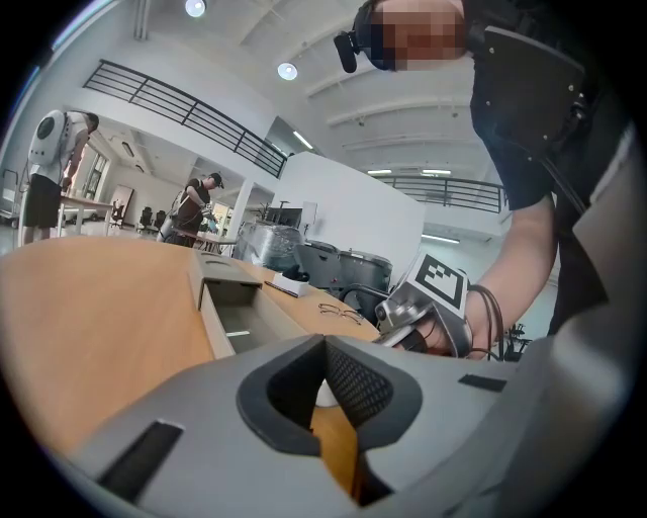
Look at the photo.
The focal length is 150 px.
Need depth of the surface at (267, 144) from the camera. Roughly is fine.
Roughly 4.1 m.
Please estimate how far the surface at (267, 144) lies from the surface at (333, 191). Roughly is fine.
Straight line: 3.1 m.
Compared with the surface at (333, 191), is the surface at (194, 263) farther from the camera?
No
What is the direct line distance between the surface at (356, 118) and the surface at (194, 263)? Roughly is fine.
About 7.0 m.
Tell me the depth offset from the surface at (204, 270) to the surface at (322, 141). Roughly is fine.
Approximately 5.3 m.
I want to know how far the surface at (356, 118) is from the camera. Roughly is fine.
That's 4.6 m.
what depth is the surface at (414, 188) at
Roughly is fine.
I'd estimate 3.8 m.
